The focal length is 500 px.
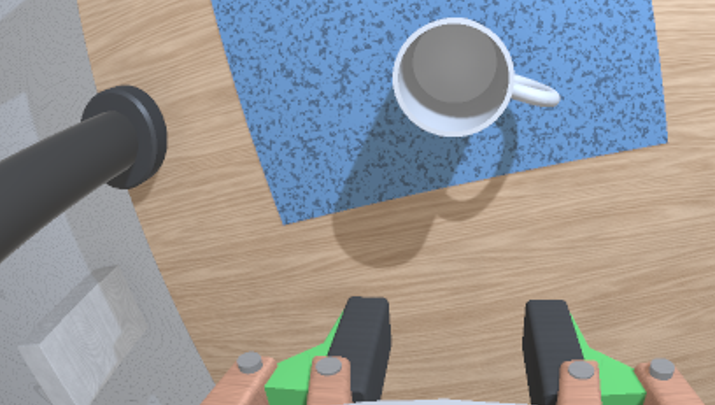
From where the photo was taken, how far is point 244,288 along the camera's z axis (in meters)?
0.467

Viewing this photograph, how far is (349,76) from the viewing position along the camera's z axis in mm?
375

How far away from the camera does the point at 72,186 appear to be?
0.320 meters

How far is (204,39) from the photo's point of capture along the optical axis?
38.7cm

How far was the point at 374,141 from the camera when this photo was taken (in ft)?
1.281

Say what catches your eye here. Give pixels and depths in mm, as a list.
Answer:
- mug (460, 78): 356 mm

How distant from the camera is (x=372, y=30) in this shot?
1.180 feet

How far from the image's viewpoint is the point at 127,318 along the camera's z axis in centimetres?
156.3

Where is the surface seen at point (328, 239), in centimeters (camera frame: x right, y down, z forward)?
(-2.5, 3.1, 43.1)

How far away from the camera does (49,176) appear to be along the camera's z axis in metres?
0.295
